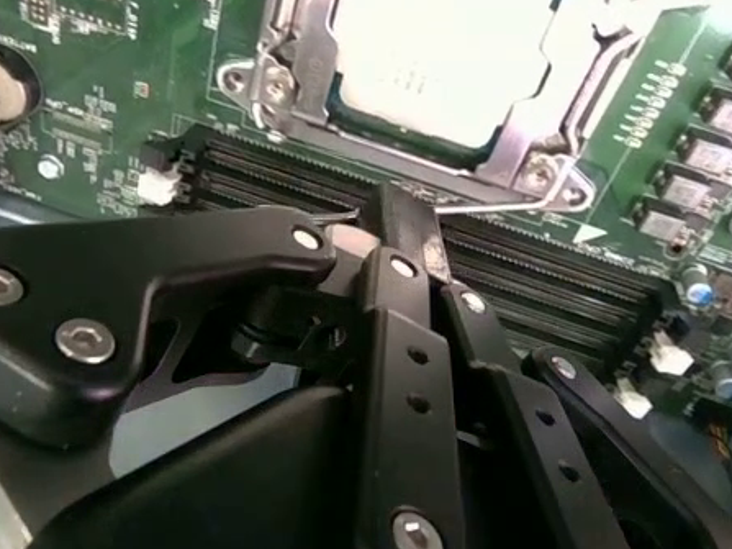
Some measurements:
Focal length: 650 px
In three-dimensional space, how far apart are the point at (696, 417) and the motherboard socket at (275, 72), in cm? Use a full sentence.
As the crow flies, the point at (696, 417) to the motherboard socket at (275, 72) is 16.8 cm.
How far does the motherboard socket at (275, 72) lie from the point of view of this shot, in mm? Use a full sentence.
Looking through the camera, the motherboard socket at (275, 72) is about 160 mm away.
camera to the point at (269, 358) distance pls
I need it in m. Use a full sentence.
In camera coordinates, the point at (269, 358) has a depth of 0.108 m.
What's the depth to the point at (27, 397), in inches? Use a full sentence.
The point at (27, 397) has a depth from the camera of 2.6 in.
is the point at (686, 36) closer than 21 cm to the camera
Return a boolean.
true
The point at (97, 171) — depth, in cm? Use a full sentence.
The camera sees the point at (97, 171) at a depth of 19.3 cm.
